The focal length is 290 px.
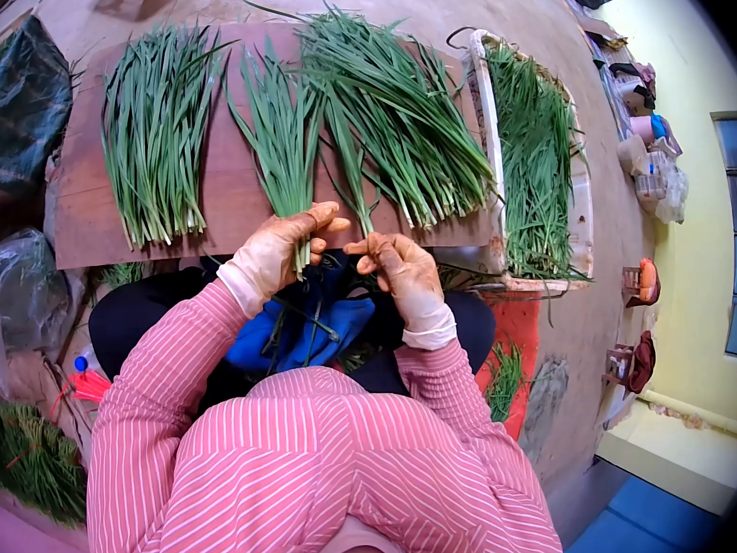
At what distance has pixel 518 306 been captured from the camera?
108.5 centimetres

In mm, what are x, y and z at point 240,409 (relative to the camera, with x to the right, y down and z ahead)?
(-142, 153, 284)

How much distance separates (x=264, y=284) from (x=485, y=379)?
970 mm

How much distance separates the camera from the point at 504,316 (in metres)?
1.056

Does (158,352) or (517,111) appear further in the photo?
(517,111)

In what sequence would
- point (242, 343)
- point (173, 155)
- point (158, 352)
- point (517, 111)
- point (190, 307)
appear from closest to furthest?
point (158, 352), point (190, 307), point (173, 155), point (242, 343), point (517, 111)

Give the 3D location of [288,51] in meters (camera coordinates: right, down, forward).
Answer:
(-0.122, -0.381, 0.371)

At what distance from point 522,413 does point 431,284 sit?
119.8 cm

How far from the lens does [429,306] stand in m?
0.305

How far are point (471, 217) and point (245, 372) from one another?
0.525m

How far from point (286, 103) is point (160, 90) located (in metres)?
0.194

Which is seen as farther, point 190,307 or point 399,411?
point 399,411

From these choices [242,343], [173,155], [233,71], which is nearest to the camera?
[173,155]

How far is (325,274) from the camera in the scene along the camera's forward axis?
65.5 centimetres

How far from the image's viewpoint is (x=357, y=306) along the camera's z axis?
56.0cm

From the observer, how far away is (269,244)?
29.1 centimetres

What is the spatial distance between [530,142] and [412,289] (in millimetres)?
664

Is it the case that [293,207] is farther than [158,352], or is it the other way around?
[293,207]

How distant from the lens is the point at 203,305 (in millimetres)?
251

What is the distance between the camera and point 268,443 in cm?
24.5

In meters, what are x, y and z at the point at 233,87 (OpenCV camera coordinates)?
(-0.197, -0.293, 0.342)

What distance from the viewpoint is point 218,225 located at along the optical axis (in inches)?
14.17

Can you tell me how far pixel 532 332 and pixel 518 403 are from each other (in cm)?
33.5
